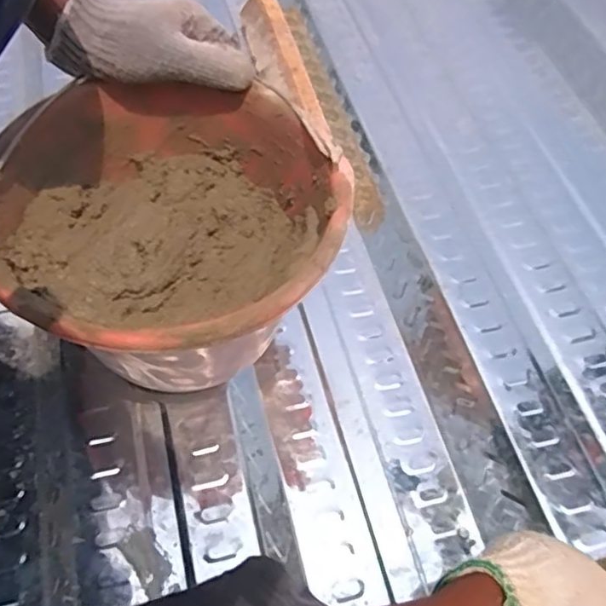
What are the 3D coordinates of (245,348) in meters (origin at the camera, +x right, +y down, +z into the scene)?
(-0.042, 0.033, 0.438)

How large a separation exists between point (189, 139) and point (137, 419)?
233 mm

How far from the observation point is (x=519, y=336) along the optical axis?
0.541m

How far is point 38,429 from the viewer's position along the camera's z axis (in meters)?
0.514

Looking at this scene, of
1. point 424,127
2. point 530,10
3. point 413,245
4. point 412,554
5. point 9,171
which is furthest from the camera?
point 530,10

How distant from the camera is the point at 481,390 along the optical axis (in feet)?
1.694

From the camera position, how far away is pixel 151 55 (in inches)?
17.28

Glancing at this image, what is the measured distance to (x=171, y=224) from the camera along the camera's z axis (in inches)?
17.72

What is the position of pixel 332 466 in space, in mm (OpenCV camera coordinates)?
(25, 138, 515)

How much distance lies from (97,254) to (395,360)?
295mm

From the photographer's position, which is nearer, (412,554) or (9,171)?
(9,171)

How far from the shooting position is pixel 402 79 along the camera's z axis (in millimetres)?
739

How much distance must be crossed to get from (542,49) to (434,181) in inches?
13.11

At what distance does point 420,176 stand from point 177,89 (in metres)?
0.288

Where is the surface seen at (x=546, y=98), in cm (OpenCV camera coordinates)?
(31.2, -26.3, 81.0)

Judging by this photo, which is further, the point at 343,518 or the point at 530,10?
the point at 530,10

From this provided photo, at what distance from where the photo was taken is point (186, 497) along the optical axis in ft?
1.457

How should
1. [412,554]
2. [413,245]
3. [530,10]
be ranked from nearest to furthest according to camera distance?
[412,554]
[413,245]
[530,10]

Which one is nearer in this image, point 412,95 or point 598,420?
point 598,420

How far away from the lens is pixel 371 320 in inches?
23.42

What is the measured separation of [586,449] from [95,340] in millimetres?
381

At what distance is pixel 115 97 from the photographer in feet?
1.547

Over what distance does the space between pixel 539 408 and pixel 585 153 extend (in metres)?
0.393
